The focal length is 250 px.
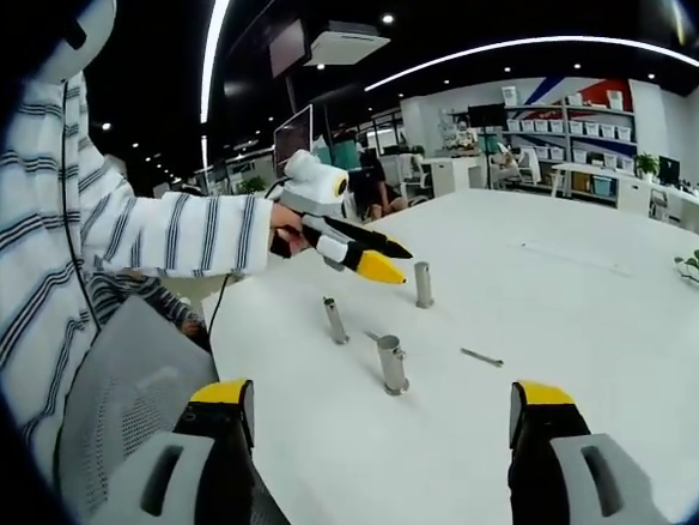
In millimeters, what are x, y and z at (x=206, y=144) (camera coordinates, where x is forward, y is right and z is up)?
(4398, -3097, 2535)

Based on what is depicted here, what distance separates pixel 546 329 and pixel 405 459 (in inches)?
8.96

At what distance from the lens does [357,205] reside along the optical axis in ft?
8.418

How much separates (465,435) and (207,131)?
5.868 metres

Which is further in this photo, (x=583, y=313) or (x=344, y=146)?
(x=344, y=146)

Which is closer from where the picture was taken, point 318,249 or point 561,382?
point 561,382

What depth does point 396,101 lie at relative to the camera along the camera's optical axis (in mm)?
5150

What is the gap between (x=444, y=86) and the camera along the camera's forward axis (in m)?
4.496

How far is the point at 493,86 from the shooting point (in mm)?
3744

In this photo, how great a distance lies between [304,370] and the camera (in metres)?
0.283

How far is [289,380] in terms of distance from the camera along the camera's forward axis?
0.271 m

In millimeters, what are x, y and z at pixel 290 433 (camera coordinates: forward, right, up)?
(202, -61, -164)

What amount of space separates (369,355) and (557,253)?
1.392 feet

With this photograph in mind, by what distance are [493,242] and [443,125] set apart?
559.4cm

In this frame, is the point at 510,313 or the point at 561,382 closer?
the point at 561,382

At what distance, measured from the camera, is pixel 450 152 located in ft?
14.371

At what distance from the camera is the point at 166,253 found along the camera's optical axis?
0.257 m
